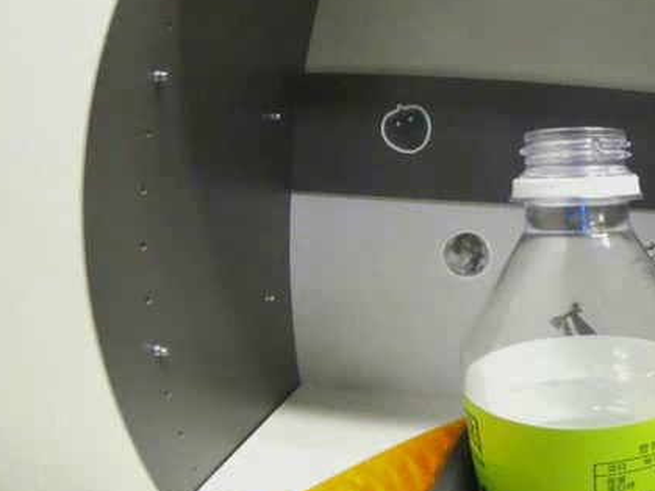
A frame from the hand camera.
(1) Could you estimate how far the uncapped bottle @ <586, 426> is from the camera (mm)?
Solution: roughly 88 millimetres
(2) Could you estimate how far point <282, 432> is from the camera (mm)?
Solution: roughly 400 millimetres
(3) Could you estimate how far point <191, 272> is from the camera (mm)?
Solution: roughly 315 millimetres
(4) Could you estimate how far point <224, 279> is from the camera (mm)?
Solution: roughly 358 millimetres
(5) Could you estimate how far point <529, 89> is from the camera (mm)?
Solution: roughly 381 millimetres
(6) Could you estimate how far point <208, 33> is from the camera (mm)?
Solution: roughly 286 millimetres
